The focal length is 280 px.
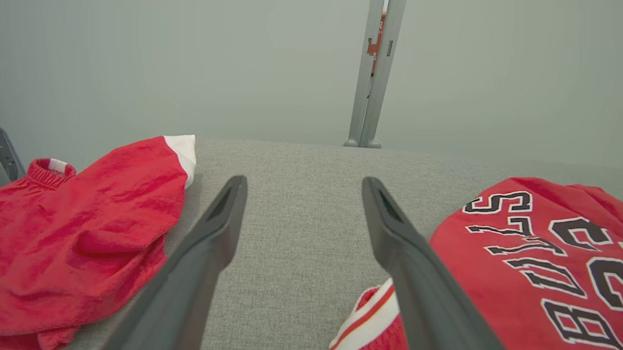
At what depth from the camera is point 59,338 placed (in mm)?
149

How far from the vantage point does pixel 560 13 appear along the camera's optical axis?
0.629 meters

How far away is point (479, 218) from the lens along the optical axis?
0.262 m

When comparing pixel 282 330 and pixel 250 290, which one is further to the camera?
pixel 250 290

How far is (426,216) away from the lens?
300 mm

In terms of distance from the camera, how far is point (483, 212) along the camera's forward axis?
0.874ft

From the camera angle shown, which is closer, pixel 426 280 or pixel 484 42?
pixel 426 280

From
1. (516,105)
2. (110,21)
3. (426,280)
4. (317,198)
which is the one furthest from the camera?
(516,105)

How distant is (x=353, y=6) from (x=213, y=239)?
0.669 meters

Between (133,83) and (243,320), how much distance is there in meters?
0.696

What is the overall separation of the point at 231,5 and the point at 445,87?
1.790ft

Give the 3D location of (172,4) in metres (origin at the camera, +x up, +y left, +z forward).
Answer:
(0.376, 0.304, 0.577)

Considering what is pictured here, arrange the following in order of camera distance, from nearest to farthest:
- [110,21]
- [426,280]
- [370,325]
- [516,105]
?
[426,280], [370,325], [110,21], [516,105]

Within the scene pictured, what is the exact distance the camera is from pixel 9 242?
190 mm

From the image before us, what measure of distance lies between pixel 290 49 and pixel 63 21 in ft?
1.721

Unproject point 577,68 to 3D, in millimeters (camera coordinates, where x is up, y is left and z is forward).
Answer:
(267, -661, 695)

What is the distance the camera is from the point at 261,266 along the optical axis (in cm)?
23.0

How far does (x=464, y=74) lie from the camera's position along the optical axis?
694 millimetres

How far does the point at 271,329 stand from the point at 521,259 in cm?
18.4

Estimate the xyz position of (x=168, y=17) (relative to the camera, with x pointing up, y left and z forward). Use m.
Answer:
(0.354, 0.320, 0.589)

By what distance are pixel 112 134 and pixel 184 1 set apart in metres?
0.408

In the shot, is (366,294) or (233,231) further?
(366,294)

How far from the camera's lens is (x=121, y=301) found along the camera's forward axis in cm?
18.6
